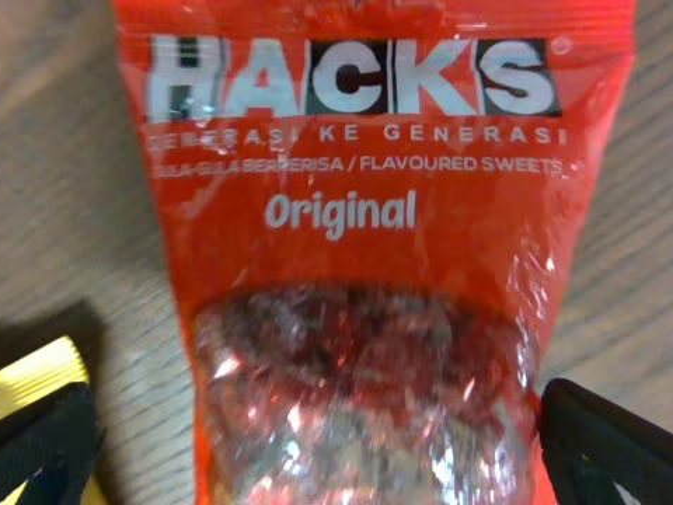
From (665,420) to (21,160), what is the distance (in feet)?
0.656

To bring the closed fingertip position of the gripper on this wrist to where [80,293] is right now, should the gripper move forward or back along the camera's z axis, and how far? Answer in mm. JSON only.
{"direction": "forward", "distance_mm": 37}

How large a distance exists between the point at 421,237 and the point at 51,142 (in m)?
0.107

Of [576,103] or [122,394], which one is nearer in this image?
[576,103]

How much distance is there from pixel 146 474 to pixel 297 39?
0.137m

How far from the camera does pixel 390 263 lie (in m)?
0.088

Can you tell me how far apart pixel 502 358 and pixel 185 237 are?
0.220ft

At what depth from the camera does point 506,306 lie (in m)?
0.087

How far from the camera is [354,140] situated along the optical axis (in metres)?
0.090

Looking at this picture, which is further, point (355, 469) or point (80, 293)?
point (80, 293)

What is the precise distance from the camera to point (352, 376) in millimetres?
85

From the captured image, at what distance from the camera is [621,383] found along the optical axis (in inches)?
5.28

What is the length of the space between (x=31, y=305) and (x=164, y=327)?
42 millimetres

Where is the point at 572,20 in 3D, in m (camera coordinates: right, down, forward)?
(0.047, -0.046, 0.091)

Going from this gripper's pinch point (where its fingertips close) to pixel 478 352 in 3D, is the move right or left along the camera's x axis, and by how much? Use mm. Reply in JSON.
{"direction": "right", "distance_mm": 32}

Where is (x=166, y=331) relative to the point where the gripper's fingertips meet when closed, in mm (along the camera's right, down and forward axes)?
(-46, -11, 39)

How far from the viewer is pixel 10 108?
0.398 ft

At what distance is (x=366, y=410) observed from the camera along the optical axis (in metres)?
0.084

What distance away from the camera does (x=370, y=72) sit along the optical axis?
91mm

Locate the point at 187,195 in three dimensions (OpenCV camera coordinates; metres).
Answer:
(-0.031, -0.012, 0.094)

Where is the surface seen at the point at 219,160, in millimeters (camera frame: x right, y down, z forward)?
(-24, -19, 92)

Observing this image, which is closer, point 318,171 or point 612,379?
point 318,171

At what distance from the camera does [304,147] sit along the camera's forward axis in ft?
0.296

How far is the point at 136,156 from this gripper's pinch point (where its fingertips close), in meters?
0.084

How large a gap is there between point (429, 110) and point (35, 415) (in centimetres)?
9.1
